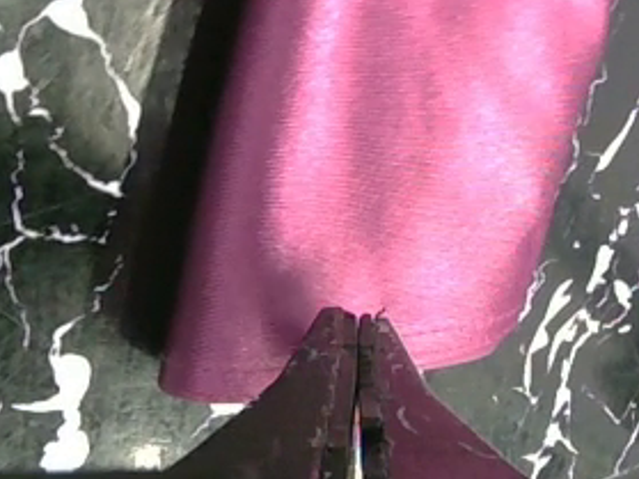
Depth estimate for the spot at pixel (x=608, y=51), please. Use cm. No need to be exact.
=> 21 cm
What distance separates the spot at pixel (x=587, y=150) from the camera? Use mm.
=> 225 mm
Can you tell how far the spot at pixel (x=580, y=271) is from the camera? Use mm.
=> 246 mm
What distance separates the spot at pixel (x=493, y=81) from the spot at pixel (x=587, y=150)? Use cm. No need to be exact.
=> 7 cm
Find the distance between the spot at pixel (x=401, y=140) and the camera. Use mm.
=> 159 mm
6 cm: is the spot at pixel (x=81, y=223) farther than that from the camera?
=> yes
